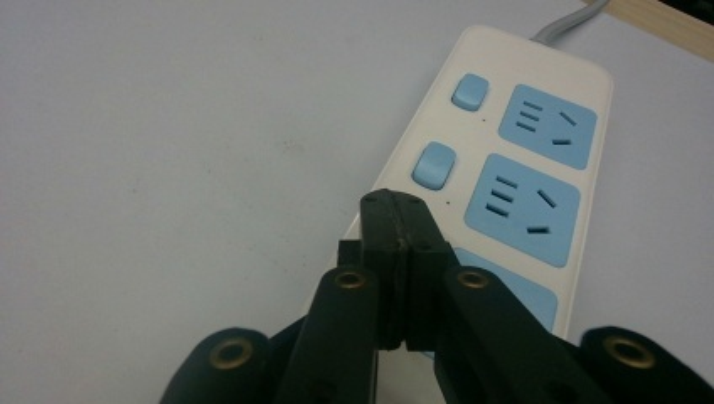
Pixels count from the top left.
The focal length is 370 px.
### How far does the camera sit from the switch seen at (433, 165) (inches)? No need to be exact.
5

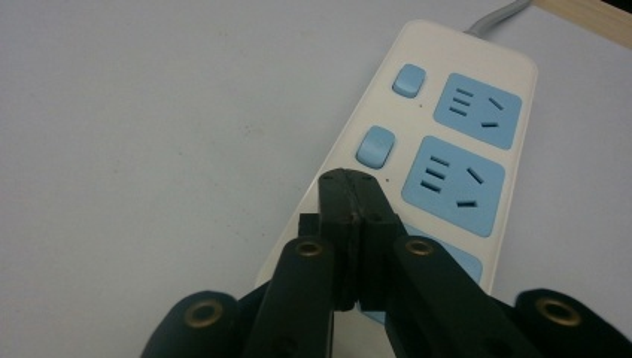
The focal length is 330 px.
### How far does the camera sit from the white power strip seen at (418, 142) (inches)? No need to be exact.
5

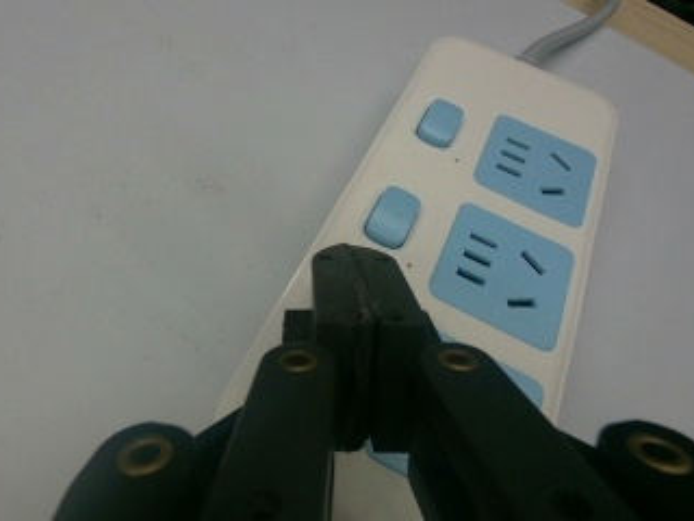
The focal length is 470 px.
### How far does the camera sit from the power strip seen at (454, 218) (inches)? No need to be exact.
5

